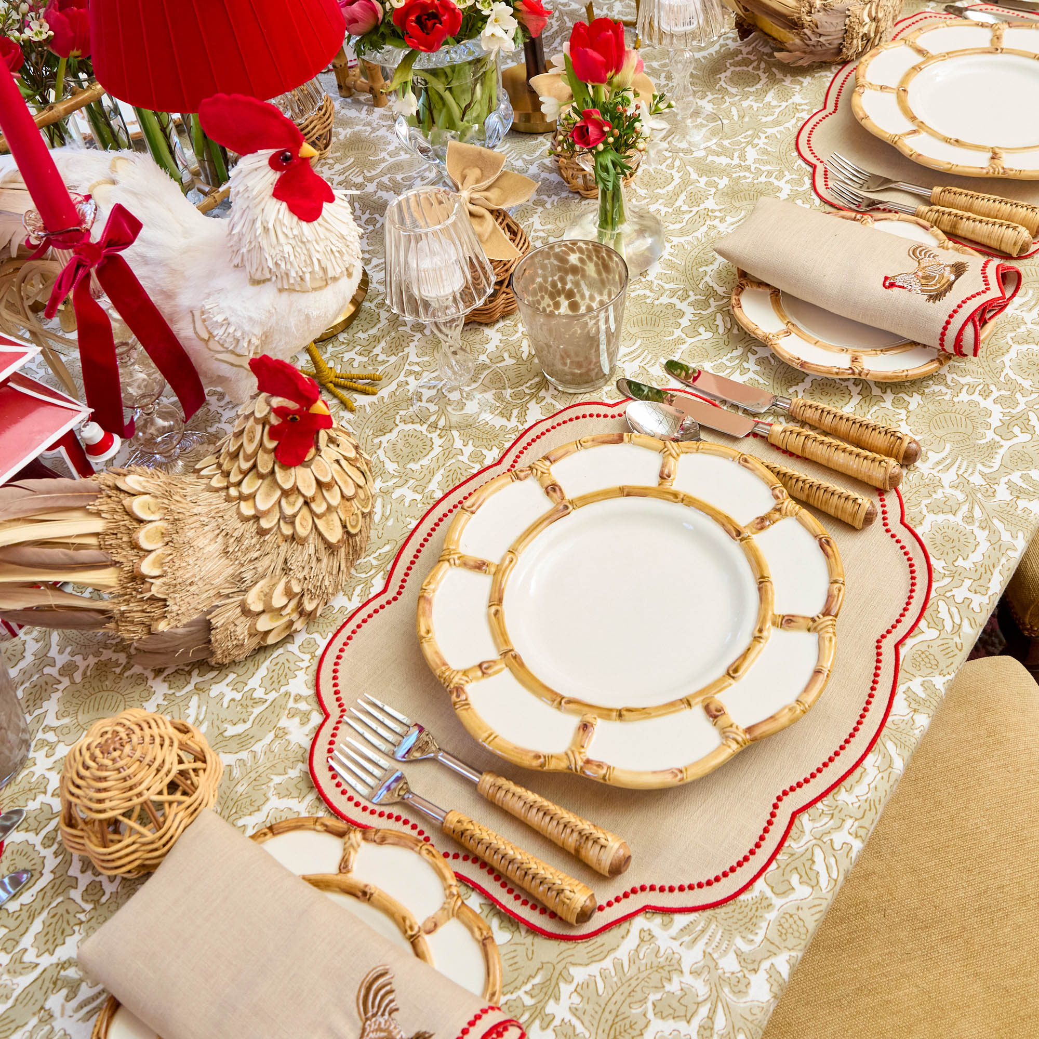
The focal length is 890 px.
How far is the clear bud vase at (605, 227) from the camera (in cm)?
129.7
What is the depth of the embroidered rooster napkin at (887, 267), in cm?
109.5
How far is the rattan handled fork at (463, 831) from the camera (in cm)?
76.3
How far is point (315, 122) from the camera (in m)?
1.391
